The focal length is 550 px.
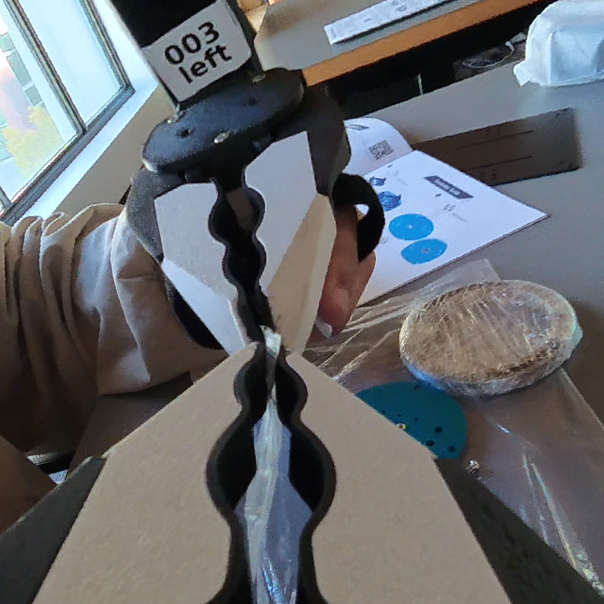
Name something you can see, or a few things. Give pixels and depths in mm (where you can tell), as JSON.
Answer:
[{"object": "booklet", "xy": [439, 216], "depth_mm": 483}, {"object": "bag", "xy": [272, 536], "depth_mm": 261}, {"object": "blue disc", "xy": [414, 418]}]

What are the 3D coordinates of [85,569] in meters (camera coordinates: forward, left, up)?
(0.068, 0.030, -0.037)

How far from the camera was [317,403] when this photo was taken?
11.0 cm

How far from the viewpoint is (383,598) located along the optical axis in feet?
0.215

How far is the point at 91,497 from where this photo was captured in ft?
0.268

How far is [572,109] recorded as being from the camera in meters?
0.573

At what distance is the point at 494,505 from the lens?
82 mm

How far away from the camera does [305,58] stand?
1.203 meters

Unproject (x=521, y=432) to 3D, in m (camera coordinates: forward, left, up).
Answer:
(0.269, -0.108, -0.068)

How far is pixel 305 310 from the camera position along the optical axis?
0.549ft

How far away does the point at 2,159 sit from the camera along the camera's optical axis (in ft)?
9.964
